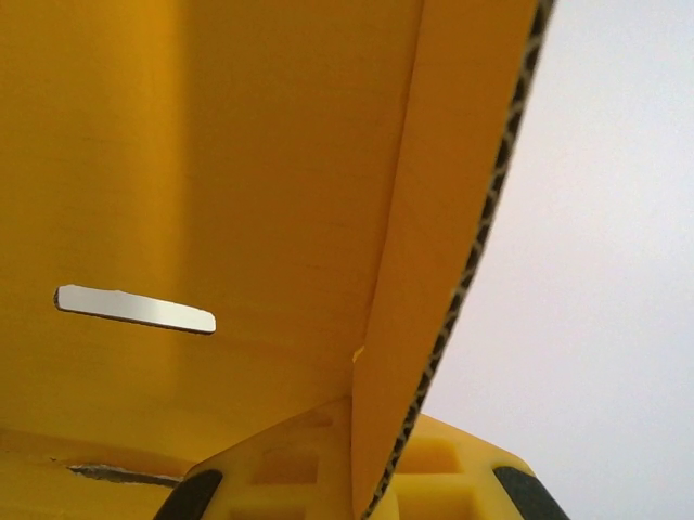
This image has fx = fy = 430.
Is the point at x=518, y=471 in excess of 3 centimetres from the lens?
yes

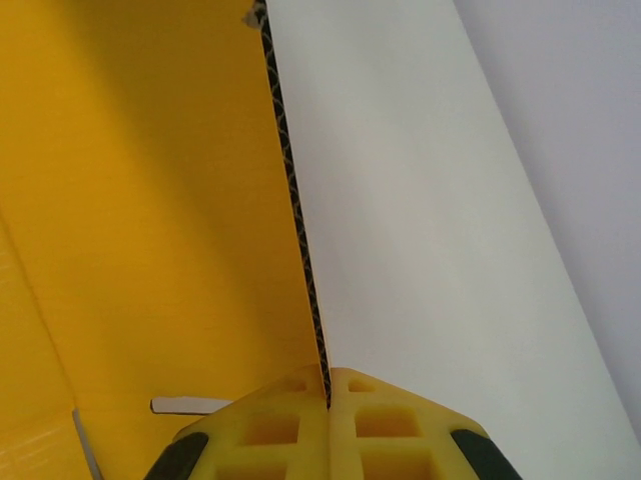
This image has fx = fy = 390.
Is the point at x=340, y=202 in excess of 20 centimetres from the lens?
yes

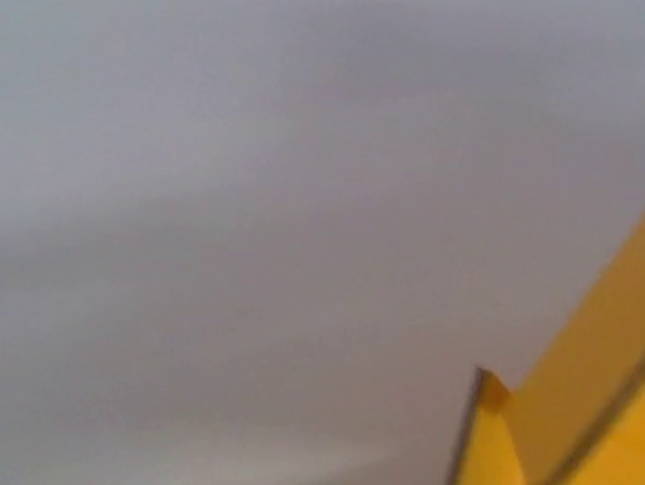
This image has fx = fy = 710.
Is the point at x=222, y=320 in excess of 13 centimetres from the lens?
yes

